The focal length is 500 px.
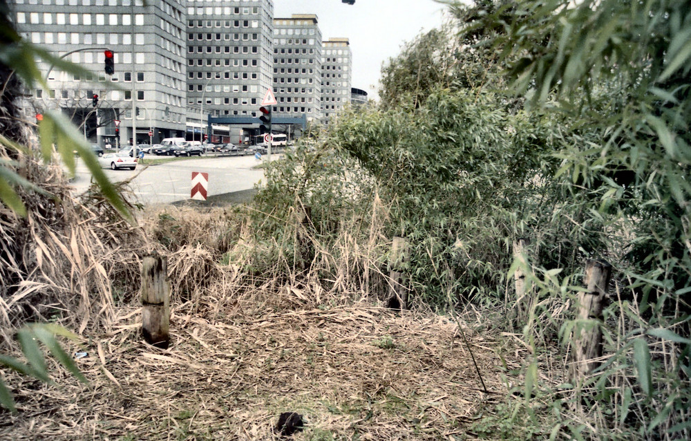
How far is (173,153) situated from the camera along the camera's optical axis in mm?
41812

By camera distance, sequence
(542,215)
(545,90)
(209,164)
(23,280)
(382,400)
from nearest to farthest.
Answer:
(545,90) < (382,400) < (23,280) < (542,215) < (209,164)

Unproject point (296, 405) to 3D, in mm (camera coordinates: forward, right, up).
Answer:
(2600, -257, -960)

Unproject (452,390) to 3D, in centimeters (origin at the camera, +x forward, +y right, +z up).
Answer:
(283, 60, -96)

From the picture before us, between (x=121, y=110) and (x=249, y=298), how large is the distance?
2.69 m

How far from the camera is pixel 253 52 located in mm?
69938

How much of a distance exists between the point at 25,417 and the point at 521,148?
385cm

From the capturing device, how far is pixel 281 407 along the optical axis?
2572mm

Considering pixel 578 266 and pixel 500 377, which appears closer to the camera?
pixel 500 377

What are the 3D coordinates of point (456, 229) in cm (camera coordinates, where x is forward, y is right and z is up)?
(437, 97, -8)

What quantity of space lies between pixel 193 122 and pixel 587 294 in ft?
210

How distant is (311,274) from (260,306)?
607 mm

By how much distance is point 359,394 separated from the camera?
2740 mm

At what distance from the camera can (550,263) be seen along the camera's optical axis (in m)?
4.12

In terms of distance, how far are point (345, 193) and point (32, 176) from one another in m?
2.52

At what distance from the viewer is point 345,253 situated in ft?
13.9

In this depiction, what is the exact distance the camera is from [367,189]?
470cm

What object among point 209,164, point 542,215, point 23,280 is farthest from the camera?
point 209,164

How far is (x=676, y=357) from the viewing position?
2119mm

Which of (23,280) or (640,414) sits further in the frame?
(23,280)

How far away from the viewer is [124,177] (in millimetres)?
4797

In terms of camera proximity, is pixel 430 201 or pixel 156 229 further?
pixel 156 229

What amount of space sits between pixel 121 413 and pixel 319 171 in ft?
9.28
